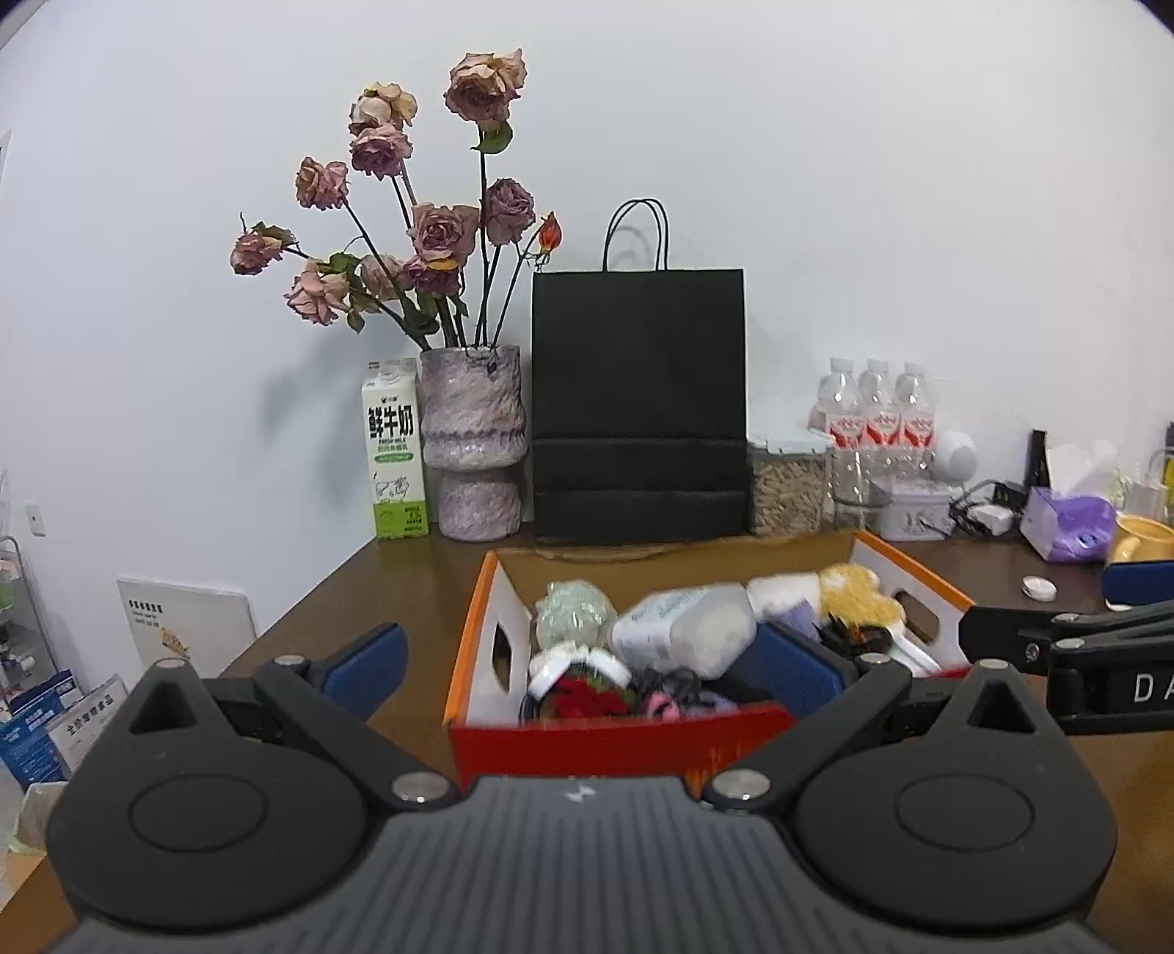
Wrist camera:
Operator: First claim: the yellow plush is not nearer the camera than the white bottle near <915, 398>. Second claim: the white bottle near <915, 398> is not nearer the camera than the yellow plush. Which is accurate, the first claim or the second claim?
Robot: the second claim
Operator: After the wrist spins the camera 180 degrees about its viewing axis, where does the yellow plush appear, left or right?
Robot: left
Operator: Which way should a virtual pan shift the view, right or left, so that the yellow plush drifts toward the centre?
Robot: right
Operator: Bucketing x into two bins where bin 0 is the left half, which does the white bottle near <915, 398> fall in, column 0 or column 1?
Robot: column 1
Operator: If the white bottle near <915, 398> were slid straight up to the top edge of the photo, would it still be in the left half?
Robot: no
